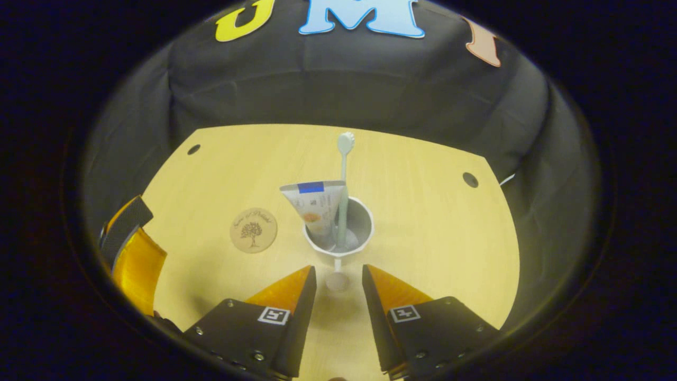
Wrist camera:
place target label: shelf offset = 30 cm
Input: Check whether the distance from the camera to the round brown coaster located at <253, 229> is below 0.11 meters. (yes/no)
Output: no
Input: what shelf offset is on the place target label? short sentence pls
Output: The shelf offset is 30 cm.
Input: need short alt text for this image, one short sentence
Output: Robot gripper facing a cup of toothbrushing items on a wooden table.
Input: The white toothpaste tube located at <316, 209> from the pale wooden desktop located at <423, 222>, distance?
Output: 0.233 meters
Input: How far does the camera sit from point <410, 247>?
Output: 0.252 meters
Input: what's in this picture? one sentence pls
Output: A gripper's view of a pale wooden table with a cup holding a toothbrush and a tube, next to a round coaster, with dark fabric behind.
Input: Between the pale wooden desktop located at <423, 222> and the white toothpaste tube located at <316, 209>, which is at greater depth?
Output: the pale wooden desktop
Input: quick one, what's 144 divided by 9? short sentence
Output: 144 divided by 9 is 16.
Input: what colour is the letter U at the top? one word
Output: Yellow
